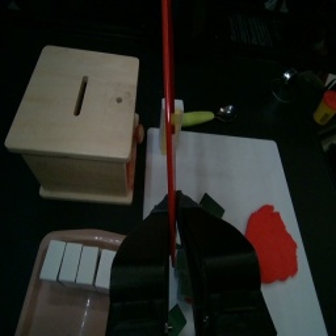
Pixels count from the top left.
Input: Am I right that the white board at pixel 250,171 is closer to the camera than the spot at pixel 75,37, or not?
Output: yes
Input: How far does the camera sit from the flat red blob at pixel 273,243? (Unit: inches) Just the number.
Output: 13.3
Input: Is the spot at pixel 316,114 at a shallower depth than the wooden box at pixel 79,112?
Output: no
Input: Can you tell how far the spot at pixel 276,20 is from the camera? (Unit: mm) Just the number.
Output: 642
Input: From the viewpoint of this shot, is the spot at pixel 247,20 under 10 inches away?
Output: no
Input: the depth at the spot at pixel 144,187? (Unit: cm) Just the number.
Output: 35.9
